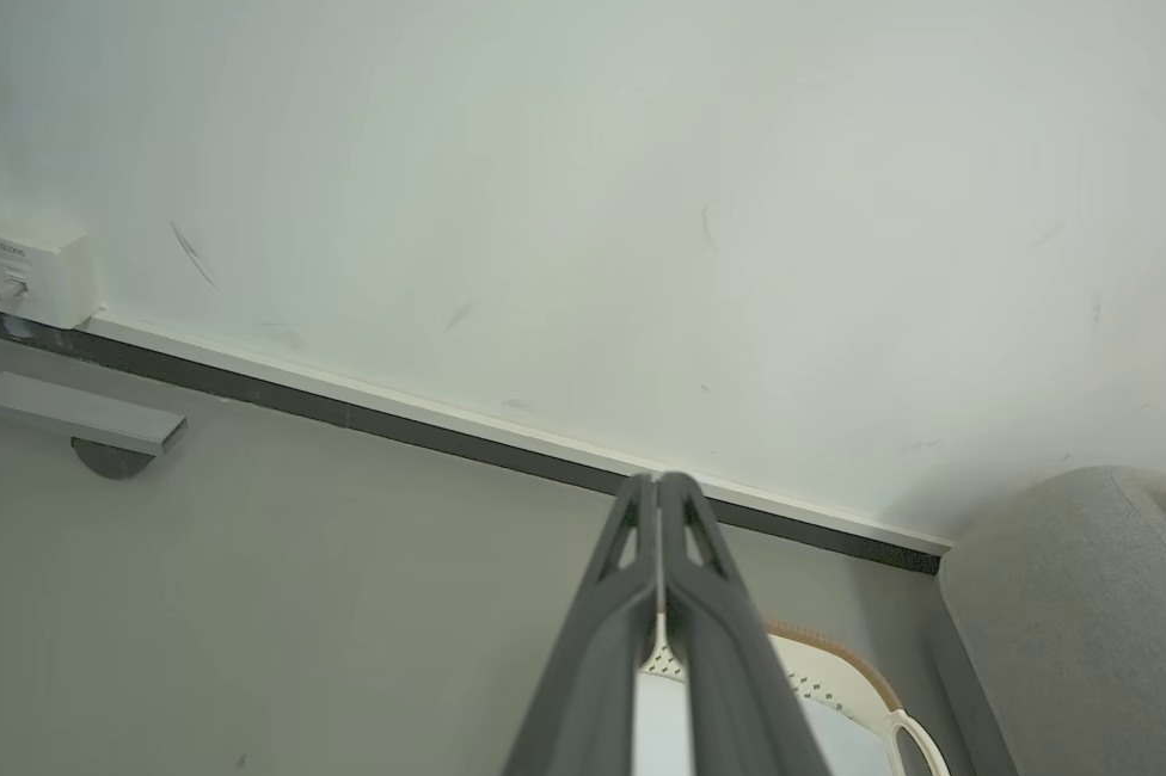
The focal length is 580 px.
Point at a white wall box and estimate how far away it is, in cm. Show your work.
Position in the image: (29, 264)
Edges: (17, 211), (43, 324)
Apparent size = sqrt((43 - 17)^2 + (324 - 211)^2) = 116 px
Physical size ≈ 10.8 cm
Depth = focal length * physical size / apparent size = 580 * 10.8 / 116 = 54.0 cm
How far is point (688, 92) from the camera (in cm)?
48.3
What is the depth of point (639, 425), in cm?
70.7
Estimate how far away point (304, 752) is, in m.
0.44
